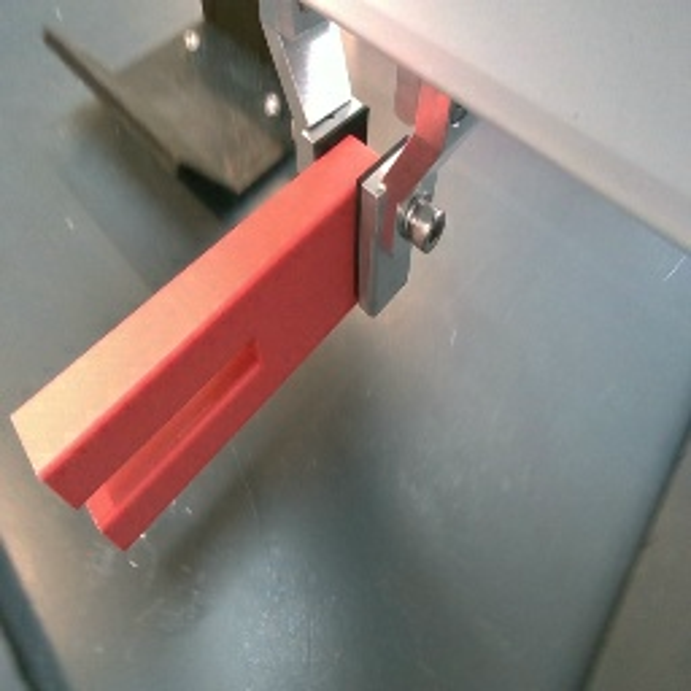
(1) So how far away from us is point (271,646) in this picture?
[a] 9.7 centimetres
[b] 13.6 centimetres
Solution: b
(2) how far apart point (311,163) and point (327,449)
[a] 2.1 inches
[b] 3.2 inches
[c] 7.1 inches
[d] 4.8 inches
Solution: b
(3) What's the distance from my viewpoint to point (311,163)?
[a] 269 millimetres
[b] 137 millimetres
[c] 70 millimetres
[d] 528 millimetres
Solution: b
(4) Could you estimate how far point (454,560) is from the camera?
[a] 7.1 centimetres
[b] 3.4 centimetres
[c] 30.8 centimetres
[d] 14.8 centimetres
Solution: d
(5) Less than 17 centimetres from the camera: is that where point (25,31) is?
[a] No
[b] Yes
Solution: a
